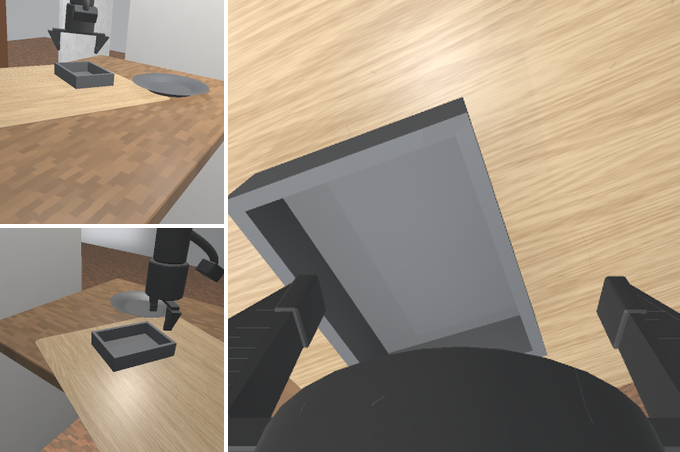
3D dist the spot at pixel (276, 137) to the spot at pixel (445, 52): 8.5 cm
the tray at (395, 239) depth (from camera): 18.8 cm
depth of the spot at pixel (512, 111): 15.9 cm
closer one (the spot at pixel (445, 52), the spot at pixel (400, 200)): the spot at pixel (445, 52)
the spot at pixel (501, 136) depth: 16.5 cm
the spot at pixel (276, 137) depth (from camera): 16.3 cm
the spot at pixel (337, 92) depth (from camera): 15.3 cm
